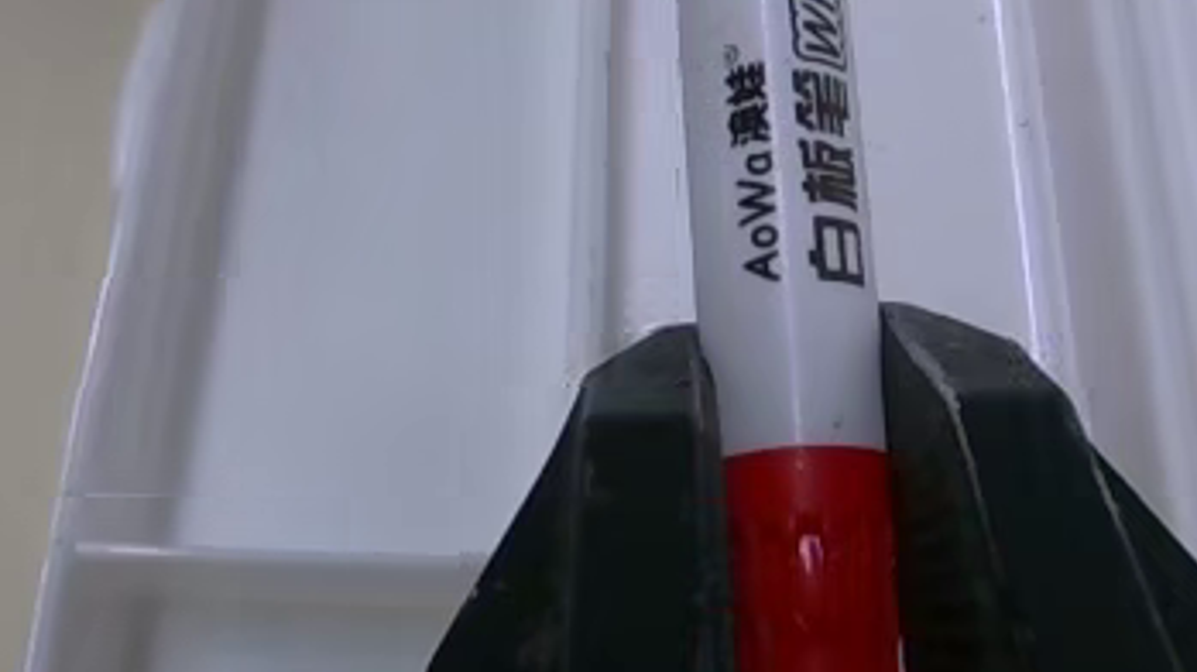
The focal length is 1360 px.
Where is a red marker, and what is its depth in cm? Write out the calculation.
Position in the image: (763, 53)
Edge pixels: (690, 224), (864, 208)
Size in the image = √((864 − 690)² + (224 − 208)²) = 175 px
True size ≈ 1.2 cm
Depth = focal length × true size ÷ size in the image = 1360 × 1.2 ÷ 175 = 9.3 cm
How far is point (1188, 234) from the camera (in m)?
0.143
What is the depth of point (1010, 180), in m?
0.144
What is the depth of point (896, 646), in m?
0.084
